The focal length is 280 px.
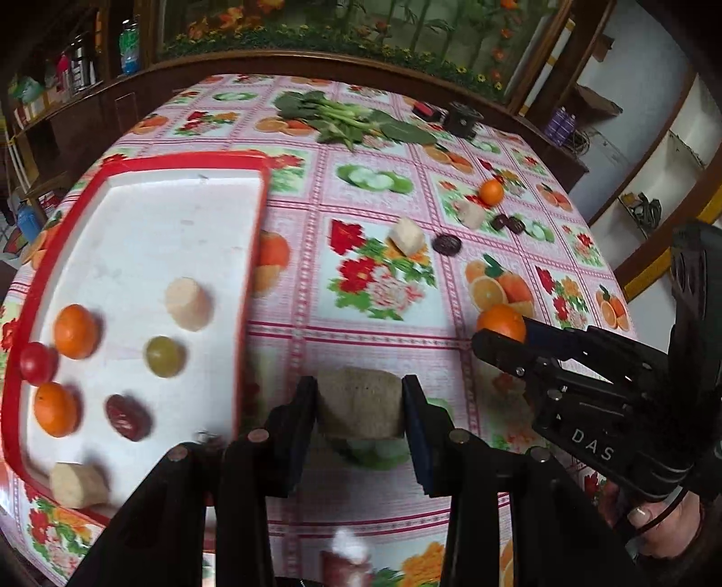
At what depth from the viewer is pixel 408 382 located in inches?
4.28

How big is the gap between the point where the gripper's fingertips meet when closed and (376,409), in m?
0.03

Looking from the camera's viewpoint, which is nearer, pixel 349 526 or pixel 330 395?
pixel 330 395

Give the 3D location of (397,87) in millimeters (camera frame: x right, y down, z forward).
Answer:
(174, -973, 911)

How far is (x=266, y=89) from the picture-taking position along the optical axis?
1.219ft

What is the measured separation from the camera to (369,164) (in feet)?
0.95

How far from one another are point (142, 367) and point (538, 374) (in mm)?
219

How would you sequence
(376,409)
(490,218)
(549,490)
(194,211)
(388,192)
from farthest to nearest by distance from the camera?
(490,218)
(388,192)
(194,211)
(376,409)
(549,490)

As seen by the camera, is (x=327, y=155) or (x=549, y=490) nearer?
(x=549, y=490)

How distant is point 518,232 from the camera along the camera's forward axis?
0.29 m

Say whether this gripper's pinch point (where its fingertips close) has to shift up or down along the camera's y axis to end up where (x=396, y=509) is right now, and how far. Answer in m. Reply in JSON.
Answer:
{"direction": "down", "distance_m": 0.081}

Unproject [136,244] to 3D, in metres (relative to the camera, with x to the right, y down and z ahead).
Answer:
(-0.182, -0.055, 0.170)

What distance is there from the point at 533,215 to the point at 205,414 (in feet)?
1.51

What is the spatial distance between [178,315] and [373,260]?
0.488 ft

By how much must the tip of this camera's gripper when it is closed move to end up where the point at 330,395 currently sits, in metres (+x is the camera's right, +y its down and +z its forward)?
(-0.010, -0.003, -0.030)

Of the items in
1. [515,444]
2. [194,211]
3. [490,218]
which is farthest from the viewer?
[490,218]

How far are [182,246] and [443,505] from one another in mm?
260

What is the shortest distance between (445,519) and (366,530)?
5.1 centimetres

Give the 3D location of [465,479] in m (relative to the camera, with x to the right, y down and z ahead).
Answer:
(0.028, 0.043, 0.058)

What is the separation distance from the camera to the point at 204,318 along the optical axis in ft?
0.51

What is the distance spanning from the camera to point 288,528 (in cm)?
11.4

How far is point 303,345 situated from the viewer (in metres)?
0.17

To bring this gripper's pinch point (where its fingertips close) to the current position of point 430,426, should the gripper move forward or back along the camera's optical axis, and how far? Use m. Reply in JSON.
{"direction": "back", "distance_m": 0.048}

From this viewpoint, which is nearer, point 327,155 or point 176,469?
point 176,469

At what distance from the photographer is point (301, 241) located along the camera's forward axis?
211 millimetres

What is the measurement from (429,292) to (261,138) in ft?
0.90

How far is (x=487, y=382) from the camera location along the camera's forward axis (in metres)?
0.19
